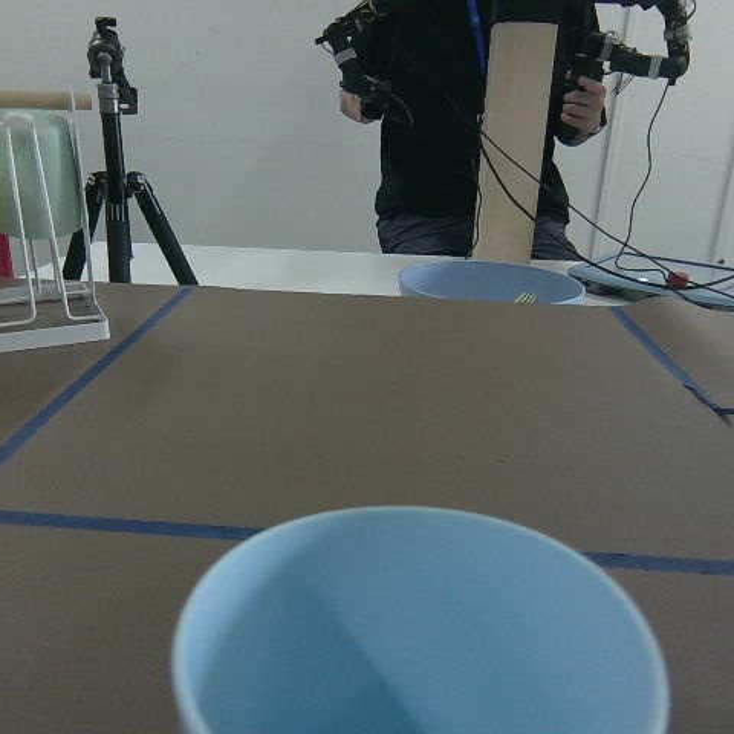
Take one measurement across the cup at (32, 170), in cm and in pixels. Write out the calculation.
Real size: about 8.9 cm
Edge pixels: (29, 110), (37, 237)
Size in the image = sqrt((37 - 29)^2 + (237 - 110)^2) = 127 px
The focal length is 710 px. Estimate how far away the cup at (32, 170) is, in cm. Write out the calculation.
Depth = focal length * real size / size in the image = 710 * 8.9 / 127 = 49.8 cm
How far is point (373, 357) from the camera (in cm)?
51.9
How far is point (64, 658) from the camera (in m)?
0.237
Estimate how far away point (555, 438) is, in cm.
40.1
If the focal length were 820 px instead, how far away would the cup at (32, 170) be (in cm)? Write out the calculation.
Depth = focal length * real size / size in the image = 820 * 8.9 / 127 = 57.5 cm
